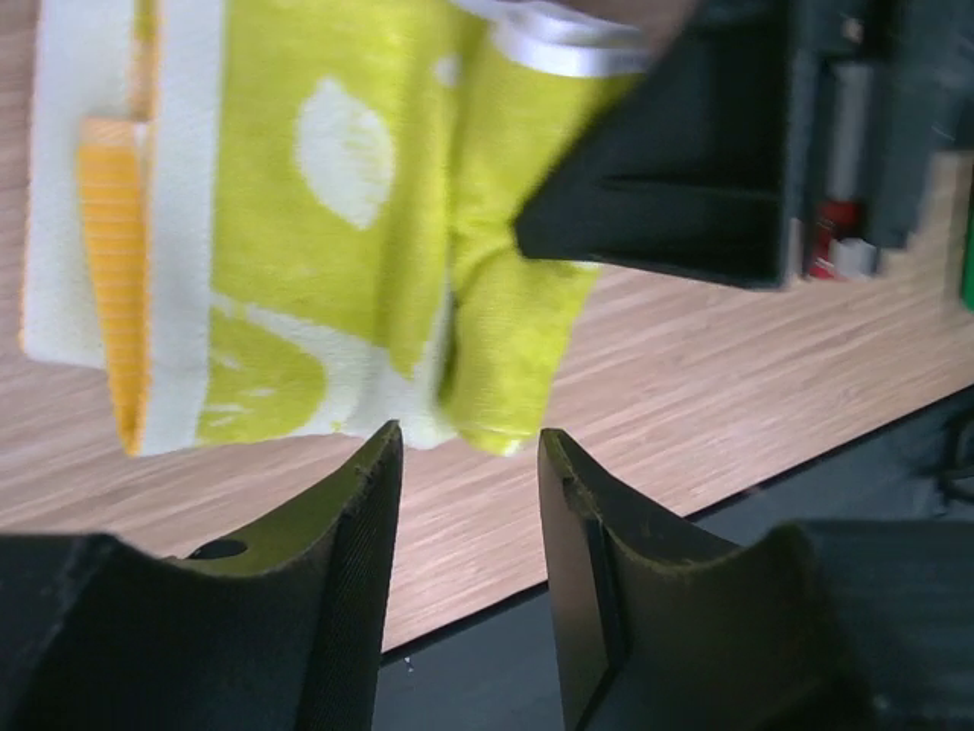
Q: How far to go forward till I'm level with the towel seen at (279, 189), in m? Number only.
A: 0.06
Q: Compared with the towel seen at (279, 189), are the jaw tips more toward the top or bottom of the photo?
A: bottom
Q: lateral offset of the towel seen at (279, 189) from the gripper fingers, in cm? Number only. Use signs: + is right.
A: -5
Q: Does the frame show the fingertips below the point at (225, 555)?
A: no
